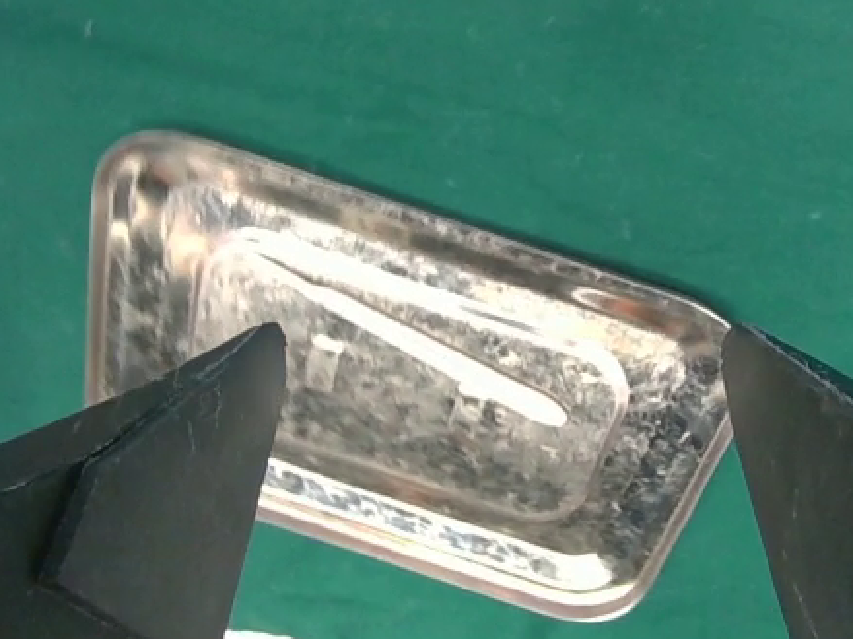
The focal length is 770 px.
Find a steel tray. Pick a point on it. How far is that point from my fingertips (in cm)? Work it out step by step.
Where the fingertips would meet: pixel (501, 337), depth ~ 14.9 cm
Steel tray: pixel (504, 428), depth ~ 30.1 cm
Ahead = object depth - fingertip depth = 30.1 - 14.9 = 15.2 cm
Right of the fingertips ~ 0.0 cm
Down from the fingertips ~ 5.4 cm
Distance = sqrt(ahead**2 + right**2 + down**2) = sqrt(15.2**2 + 0.0**2 + 5.4**2) = 16.1 cm
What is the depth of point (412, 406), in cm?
30.3
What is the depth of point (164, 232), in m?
0.285
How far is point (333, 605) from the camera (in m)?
0.362
